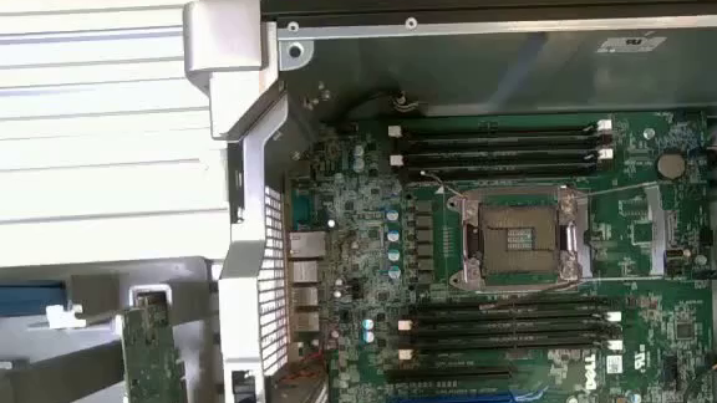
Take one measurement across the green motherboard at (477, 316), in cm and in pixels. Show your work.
True size ≈ 28.8 cm
Endpoints: (319, 319), (711, 313)
Size in pixels = √((711 - 319)² + (319 - 313)²) = 392 px
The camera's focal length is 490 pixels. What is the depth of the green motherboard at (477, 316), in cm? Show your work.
Distance = focal length · true size / size in pixels = 490 · 28.8 / 392 = 36.0 cm
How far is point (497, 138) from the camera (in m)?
0.355
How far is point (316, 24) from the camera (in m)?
0.205
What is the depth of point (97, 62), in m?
0.380
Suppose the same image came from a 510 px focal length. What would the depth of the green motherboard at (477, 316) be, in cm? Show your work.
Distance = focal length · true size / size in pixels = 510 · 28.8 / 392 = 37.5 cm
